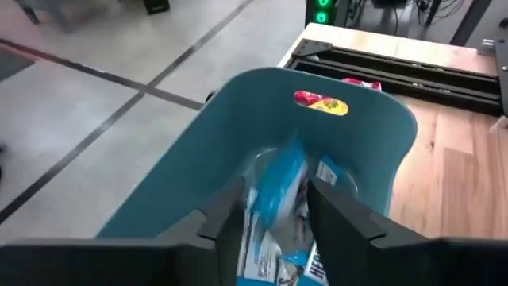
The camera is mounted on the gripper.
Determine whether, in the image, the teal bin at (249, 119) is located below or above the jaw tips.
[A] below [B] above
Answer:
B
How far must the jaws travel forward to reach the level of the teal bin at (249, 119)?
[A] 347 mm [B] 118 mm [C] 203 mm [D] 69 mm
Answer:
C
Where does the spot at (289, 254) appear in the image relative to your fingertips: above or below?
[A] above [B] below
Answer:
B
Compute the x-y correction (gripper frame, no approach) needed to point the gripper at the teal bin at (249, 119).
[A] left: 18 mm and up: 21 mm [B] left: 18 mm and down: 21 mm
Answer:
B
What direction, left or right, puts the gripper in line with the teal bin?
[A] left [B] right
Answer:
A
